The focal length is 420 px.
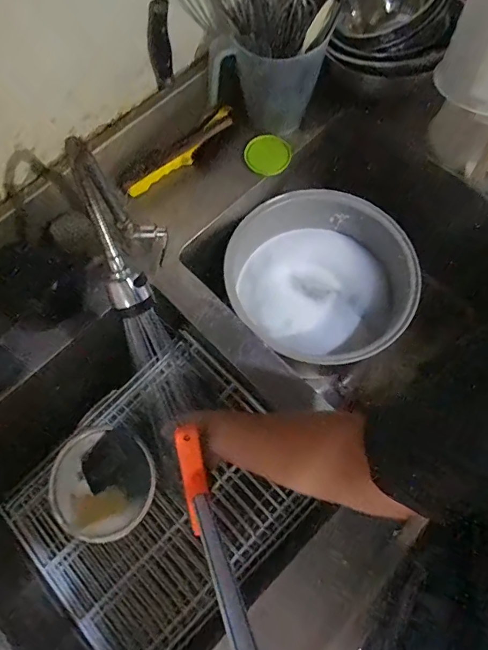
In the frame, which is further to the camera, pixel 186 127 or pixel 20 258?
pixel 186 127

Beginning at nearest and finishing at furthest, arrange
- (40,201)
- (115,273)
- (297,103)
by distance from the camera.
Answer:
(115,273) → (40,201) → (297,103)

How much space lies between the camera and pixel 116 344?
0.82 meters

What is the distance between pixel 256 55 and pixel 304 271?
15.72 inches

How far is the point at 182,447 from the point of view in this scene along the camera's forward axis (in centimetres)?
55.6

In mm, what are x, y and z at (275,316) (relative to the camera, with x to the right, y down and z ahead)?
(65, -18, 860)

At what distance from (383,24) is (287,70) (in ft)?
0.95

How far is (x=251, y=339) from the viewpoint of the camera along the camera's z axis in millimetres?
670

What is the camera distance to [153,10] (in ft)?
1.95

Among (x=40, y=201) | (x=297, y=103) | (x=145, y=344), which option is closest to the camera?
(x=40, y=201)

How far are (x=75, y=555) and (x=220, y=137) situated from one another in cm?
78.5

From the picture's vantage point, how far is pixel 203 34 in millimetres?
649

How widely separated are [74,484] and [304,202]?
66.6cm

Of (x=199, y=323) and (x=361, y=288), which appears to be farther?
(x=361, y=288)

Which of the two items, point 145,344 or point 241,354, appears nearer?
point 241,354

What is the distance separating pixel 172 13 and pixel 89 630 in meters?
0.96

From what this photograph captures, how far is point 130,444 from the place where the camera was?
2.330ft

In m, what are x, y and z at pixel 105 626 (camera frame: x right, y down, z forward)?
(-0.222, 0.485, 0.675)

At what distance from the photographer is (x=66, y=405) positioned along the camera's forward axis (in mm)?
811

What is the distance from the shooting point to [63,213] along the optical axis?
0.64 metres

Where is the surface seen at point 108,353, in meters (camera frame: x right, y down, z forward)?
(-0.263, 0.055, 0.817)

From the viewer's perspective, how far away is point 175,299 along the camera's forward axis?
67.1 centimetres

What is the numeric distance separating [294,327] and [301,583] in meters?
0.46
